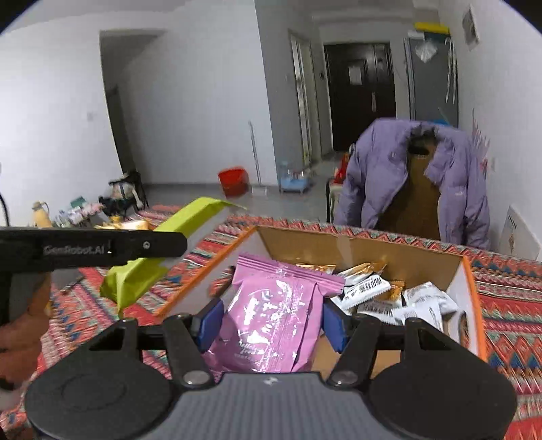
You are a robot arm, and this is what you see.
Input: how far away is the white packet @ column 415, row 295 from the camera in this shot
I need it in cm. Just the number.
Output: 29
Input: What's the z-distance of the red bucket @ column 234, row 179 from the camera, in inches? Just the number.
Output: 111
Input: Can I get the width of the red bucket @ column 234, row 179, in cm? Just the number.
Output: 33
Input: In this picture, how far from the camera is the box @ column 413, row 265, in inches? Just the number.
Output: 12
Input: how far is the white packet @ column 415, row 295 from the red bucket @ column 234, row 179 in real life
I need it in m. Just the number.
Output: 2.73
